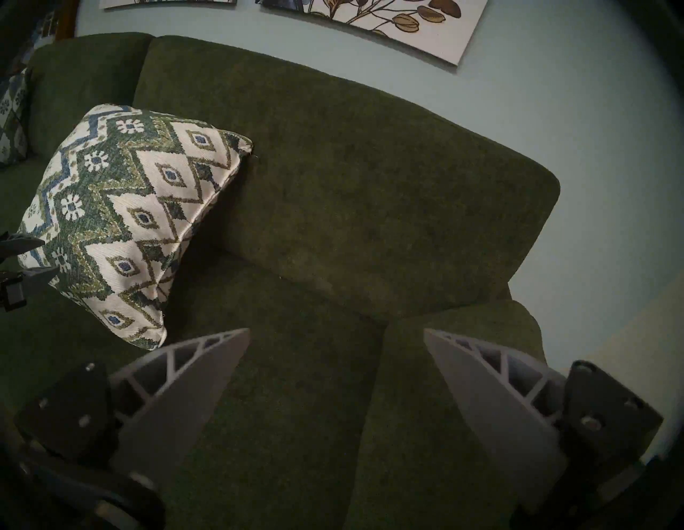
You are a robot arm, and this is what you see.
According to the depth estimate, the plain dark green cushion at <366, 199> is 49.2 cm from the camera.
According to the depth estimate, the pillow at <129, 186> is 34.9 cm from the camera.
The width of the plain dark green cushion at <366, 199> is 43.4 cm.
